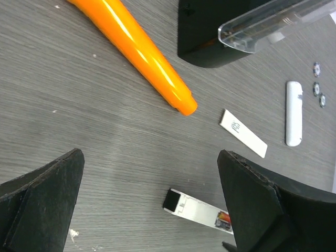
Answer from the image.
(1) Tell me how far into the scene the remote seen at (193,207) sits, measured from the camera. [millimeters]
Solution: Roughly 307 millimeters.
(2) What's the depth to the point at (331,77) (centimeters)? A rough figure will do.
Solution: Roughly 69 centimeters from the viewpoint.
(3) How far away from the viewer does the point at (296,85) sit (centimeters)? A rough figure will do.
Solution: Roughly 51 centimeters.
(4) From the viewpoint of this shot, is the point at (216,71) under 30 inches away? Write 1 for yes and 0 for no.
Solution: 1
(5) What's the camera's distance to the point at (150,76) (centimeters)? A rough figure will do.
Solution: It's about 26 centimeters away.
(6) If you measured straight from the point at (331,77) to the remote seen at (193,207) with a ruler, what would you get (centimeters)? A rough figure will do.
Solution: They're about 65 centimeters apart.
